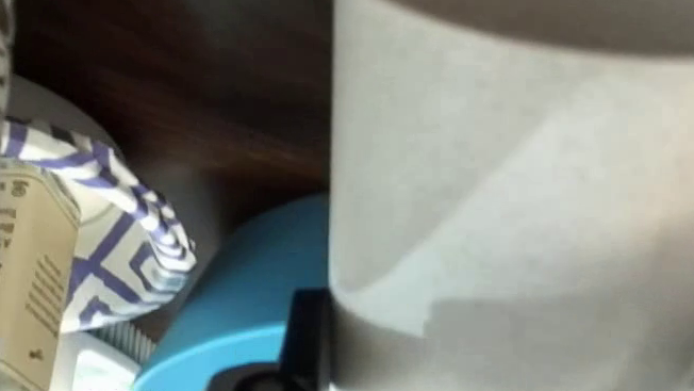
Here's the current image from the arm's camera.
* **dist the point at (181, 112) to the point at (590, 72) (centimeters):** 16.8
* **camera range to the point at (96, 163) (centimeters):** 19.8
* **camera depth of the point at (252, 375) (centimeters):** 12.1
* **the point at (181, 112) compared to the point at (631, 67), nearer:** point at (631, 67)
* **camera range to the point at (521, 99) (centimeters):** 10.0
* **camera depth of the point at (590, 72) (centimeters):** 9.6
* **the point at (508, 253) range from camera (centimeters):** 11.4
